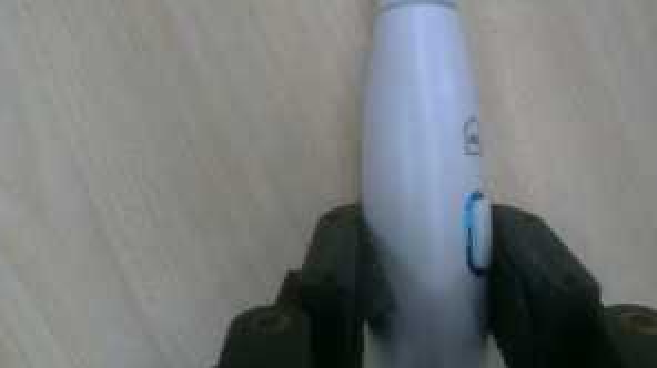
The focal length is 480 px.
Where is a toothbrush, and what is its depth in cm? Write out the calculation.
Pixel: (425, 205)
Endpoints: (365, 211), (489, 210)
Size in pixels = sqrt((489 - 365)**2 + (211 - 210)**2) = 124 px
True size ~ 2.3 cm
Depth = focal length * true size / size in pixels = 480 * 2.3 / 124 = 8.9 cm
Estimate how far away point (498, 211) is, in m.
0.111
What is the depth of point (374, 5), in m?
0.107
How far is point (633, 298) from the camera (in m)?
0.117
